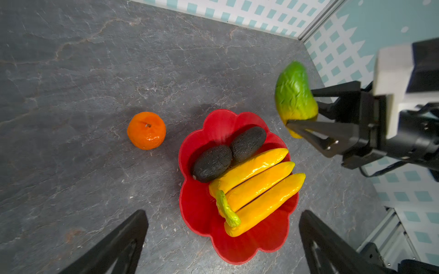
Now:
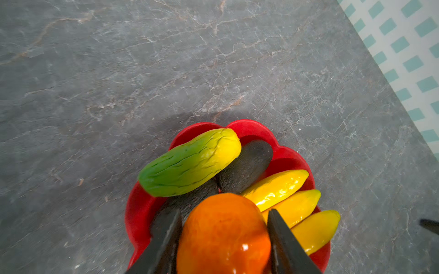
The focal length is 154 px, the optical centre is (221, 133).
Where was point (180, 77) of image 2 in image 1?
[202, 78]
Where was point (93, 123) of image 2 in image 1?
[141, 99]
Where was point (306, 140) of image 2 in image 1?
[284, 136]
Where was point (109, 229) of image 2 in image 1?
[153, 175]
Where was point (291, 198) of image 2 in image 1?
[277, 165]
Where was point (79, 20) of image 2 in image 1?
[130, 23]
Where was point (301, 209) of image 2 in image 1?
[283, 171]
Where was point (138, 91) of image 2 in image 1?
[173, 82]
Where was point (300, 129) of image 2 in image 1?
[280, 128]
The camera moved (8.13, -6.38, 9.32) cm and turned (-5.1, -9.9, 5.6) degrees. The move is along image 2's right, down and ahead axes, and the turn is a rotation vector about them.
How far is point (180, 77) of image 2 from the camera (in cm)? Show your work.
Same point in image 1: (202, 78)
Lens distortion: small
With the camera's turn undone = (202, 78) rotated by (5.1, 9.9, -5.6) degrees = (222, 63)
Disparity in x = 222 - 180 = 42 px
Pixels from centre = 222 - 221 = 1 px
Depth = (focal length · move right - pixels from centre · move ahead) / disparity = (154 · 8.13 - 1 · 9.32) / 42 = (1252.02 - 9.32) / 42 = 1242.7 / 42 = 29.6 cm
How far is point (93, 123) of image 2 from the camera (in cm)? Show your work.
Same point in image 1: (141, 99)
Lens distortion: small
With the camera's turn undone = (141, 99) rotated by (5.1, 9.9, -5.6) degrees = (168, 94)
Disparity in x = 168 - 93 = 75 px
Pixels from centre = 168 - 221 = -53 px
Depth = (focal length · move right - pixels from centre · move ahead) / disparity = (154 · 8.13 - (-53) · 9.32) / 75 = (1252.02 - (-493.96)) / 75 = 1745.98 / 75 = 23.3 cm
